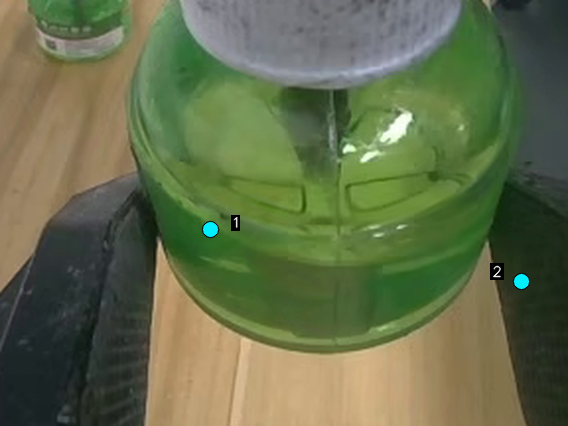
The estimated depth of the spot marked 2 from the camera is 86 mm.
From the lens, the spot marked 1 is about 80 mm away.
